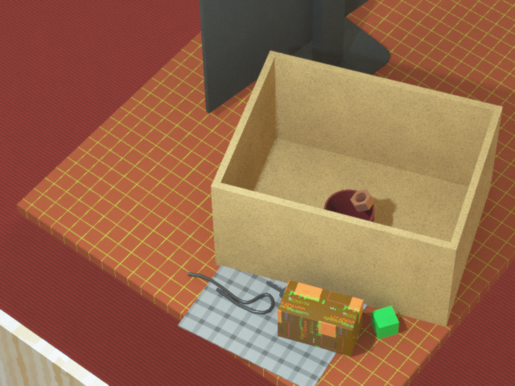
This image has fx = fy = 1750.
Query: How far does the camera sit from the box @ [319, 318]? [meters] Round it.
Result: about 2.8 metres
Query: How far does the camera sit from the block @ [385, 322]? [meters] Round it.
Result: about 2.8 metres
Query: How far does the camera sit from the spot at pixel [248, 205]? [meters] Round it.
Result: about 2.8 metres
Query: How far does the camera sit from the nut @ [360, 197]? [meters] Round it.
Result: about 2.9 metres
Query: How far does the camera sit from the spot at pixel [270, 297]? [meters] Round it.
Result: about 2.9 metres
